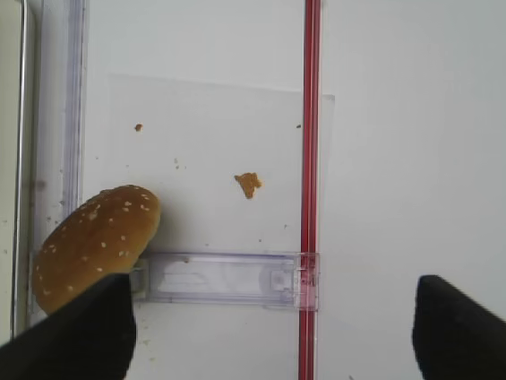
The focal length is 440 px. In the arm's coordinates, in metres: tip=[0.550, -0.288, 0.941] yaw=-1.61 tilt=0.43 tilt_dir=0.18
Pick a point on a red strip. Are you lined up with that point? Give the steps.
Red strip: pixel (306, 340)
Going straight down, the gripper lands at: (297, 245)
Offset right in the picture ≈ 0.007 m
Offset up in the picture ≈ -0.063 m
Picture right, in the arm's axes = (cos(yaw), sin(yaw)) = (cos(-1.61), sin(-1.61)) = (-0.039, -0.999)
Picture up, in the arm's axes = (-sin(yaw), cos(yaw)) = (0.999, -0.039)
Move = offset right × picture right + offset up × picture up = 0.007 × (-0.039, -0.999) + (-0.063) × (0.999, -0.039) = (-0.063, -0.005) m
Target = tip + move = (0.550, -0.288) + (-0.063, -0.005) = (0.487, -0.293) m
Length of the move = √((-0.063)² + (-0.005)²) = 0.063 m
Lined up (within 0.02 m)? 0.063 ≥ 0.02, so no
